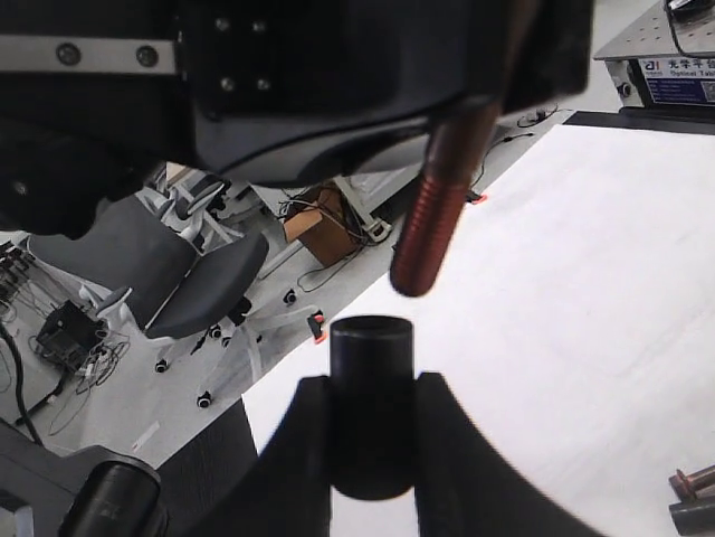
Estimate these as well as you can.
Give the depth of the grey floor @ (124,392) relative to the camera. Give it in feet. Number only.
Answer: 9.7
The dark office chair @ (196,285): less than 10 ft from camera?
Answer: Yes.
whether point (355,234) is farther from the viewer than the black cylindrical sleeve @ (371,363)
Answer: Yes.
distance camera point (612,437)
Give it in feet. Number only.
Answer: 1.3
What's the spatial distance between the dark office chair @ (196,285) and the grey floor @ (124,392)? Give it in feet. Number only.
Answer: 3.6
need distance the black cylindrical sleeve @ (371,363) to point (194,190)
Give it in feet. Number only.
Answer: 10.2
